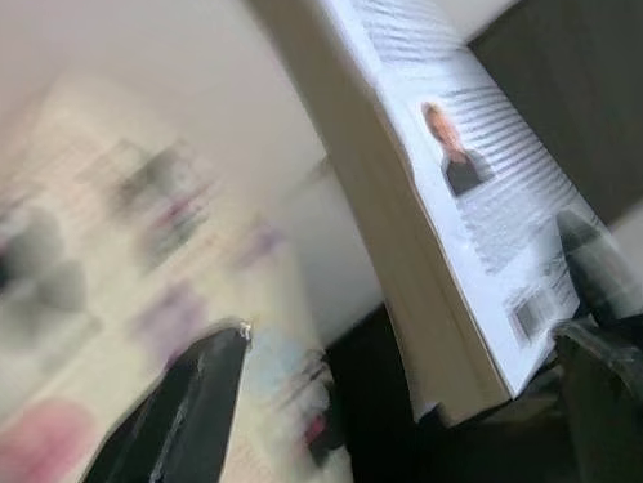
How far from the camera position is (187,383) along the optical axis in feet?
0.277

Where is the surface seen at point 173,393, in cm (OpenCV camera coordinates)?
(-2.3, 2.3, 8.2)

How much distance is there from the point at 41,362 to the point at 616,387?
539 mm

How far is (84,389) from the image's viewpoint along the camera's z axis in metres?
0.525

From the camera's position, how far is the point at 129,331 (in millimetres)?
579

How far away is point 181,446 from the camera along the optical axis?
0.251 ft

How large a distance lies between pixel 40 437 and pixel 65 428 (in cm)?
2.0

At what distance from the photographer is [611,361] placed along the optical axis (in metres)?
0.086

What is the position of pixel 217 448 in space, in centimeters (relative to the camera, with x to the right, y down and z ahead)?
(-1.8, 3.7, 9.4)

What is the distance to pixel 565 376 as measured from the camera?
0.349 ft

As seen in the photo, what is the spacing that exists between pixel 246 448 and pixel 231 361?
0.632m

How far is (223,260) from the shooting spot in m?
1.024

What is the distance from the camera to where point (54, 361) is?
51.9 centimetres

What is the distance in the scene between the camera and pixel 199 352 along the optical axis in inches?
3.66

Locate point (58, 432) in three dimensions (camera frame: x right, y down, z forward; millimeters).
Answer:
(-239, 174, 494)
